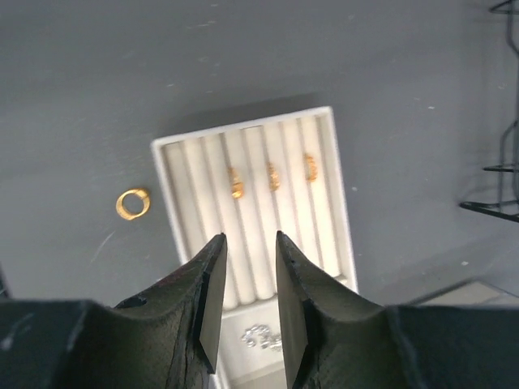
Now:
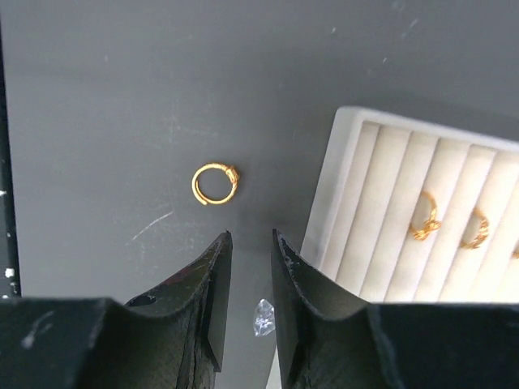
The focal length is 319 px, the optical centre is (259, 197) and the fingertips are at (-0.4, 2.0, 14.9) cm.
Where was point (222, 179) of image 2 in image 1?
[137, 198]
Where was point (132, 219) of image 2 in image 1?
[87, 247]
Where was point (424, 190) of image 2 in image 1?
[230, 167]
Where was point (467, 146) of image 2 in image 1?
[239, 131]
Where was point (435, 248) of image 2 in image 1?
[259, 197]
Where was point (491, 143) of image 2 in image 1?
[253, 123]
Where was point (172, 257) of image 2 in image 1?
[124, 263]
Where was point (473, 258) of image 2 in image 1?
[284, 193]
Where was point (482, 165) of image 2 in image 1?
[256, 137]
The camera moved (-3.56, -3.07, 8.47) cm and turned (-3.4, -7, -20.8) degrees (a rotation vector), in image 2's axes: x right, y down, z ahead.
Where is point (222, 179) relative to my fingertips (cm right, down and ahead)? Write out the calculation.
Match in image 1: (137, 198)
Lens distortion: small
Without the rotation = (137, 198) rotated by (3.4, 7, 20.8) degrees = (189, 145)
Disparity in y = 145 - 179 = -34 px
Pixels from centre = 145 - 197 = -52 px
Depth = (focal length * move down - pixels from centre * move ahead) / disparity = (319 * (-3.07) - (-52) * 8.47) / (-34) = (-979.33 - (-440.44)) / (-34) = -538.89 / (-34) = 15.8 cm
Right of the camera = (x - centre x) * depth / focal length = (222 - 259) * 15.8 / 319 = -1.8 cm
Down from the camera = (y - centre y) * depth / focal length = (179 - 197) * 15.8 / 319 = -0.9 cm
Offset = (right, down, depth) - fingertips = (-1.8, -0.9, 15.8) - (-0.4, 2.0, 14.9) = (-1.4, -2.9, 0.9) cm
Between the fingers? no
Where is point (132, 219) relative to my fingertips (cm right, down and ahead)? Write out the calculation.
Match in image 1: (87, 247)
Lens distortion: small
Without the rotation = (87, 247) rotated by (3.4, 7, 20.8) degrees = (131, 172)
Disparity in y = 172 - 219 = -47 px
Pixels from centre = 172 - 197 = -25 px
Depth = (focal length * move down - pixels from centre * move ahead) / disparity = (319 * (-3.07) - (-25) * 8.47) / (-47) = (-979.33 - (-211.75)) / (-47) = -767.58 / (-47) = 16.3 cm
Right of the camera = (x - centre x) * depth / focal length = (132 - 259) * 16.3 / 319 = -6.5 cm
Down from the camera = (y - centre y) * depth / focal length = (219 - 197) * 16.3 / 319 = 1.1 cm
Offset = (right, down, depth) - fingertips = (-6.5, 1.1, 16.3) - (-0.4, 2.0, 14.9) = (-6.1, -0.9, 1.4) cm
Between the fingers? no
